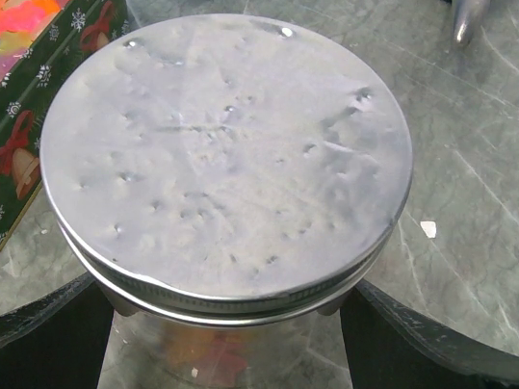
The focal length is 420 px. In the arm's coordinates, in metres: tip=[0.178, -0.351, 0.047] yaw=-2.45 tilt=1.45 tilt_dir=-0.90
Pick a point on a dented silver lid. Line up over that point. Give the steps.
Dented silver lid: pixel (224, 161)
Going straight down, the gripper lands at: (229, 279)
Offset right in the picture ≈ -0.006 m
Offset up in the picture ≈ -0.004 m
Picture right, in the arm's axes = (cos(yaw), sin(yaw)) = (cos(-2.45), sin(-2.45)) = (-0.770, -0.638)
Picture up, in the arm's axes = (-sin(yaw), cos(yaw)) = (0.638, -0.770)
Move = offset right × picture right + offset up × picture up = -0.006 × (-0.770, -0.638) + (-0.004) × (0.638, -0.770) = (0.002, 0.007) m
New position = tip + move = (0.178, -0.351) + (0.002, 0.007) = (0.180, -0.344) m
Length of the move = √(0.002² + 0.007²) = 0.007 m
Lined up before the move (within 0.02 m)? 0.007 < 0.02, so yes
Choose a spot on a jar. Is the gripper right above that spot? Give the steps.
Jar: pixel (224, 346)
Going straight down, the gripper lands at: (229, 279)
Offset right in the picture ≈ -0.003 m
Offset up in the picture ≈ -0.034 m
Picture right, in the arm's axes = (cos(yaw), sin(yaw)) = (cos(-2.45), sin(-2.45)) = (-0.770, -0.638)
Picture up, in the arm's axes = (-sin(yaw), cos(yaw)) = (0.638, -0.770)
Move = offset right × picture right + offset up × picture up = -0.003 × (-0.770, -0.638) + (-0.034) × (0.638, -0.770) = (-0.019, 0.028) m
New position = tip + move = (0.178, -0.351) + (-0.019, 0.028) = (0.159, -0.323) m
Length of the move = √((-0.019)² + 0.028²) = 0.034 m
Lined up (within 0.02 m)? 0.034 ≥ 0.02, so no
